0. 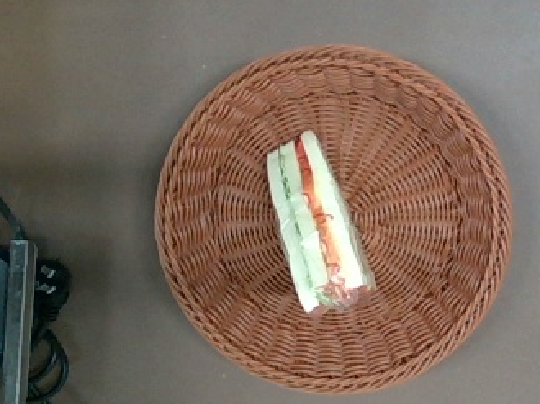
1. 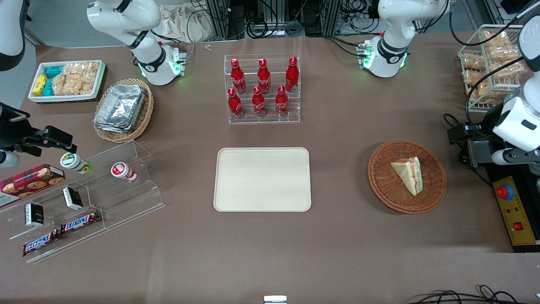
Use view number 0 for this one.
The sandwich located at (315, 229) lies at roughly 47.9 cm from the camera.
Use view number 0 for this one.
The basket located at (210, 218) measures 29.2 cm across.
